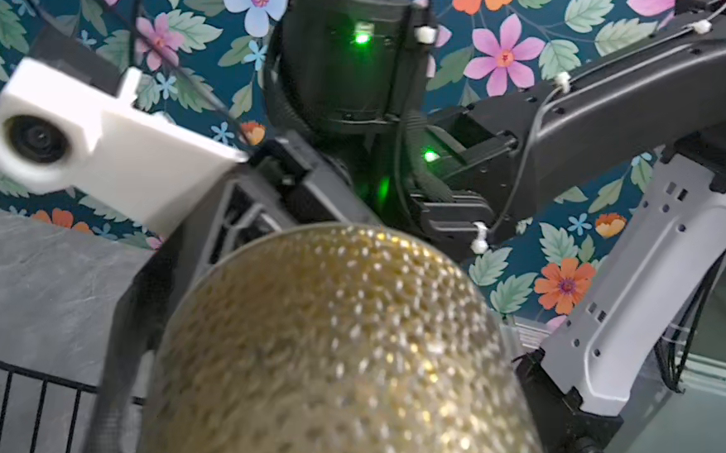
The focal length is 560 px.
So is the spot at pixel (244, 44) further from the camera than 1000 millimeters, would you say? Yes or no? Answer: No.
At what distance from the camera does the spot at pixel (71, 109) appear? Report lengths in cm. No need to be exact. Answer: The spot at pixel (71, 109) is at a depth of 19 centimeters.
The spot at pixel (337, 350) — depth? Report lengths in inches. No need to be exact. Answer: The distance from the camera to the spot at pixel (337, 350) is 3 inches.
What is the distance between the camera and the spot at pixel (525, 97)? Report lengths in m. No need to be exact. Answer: The spot at pixel (525, 97) sits 0.32 meters from the camera.
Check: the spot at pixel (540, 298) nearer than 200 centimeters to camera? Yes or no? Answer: Yes.
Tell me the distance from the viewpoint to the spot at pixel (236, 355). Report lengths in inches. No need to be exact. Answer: Seen from the camera, the spot at pixel (236, 355) lies at a depth of 3 inches.
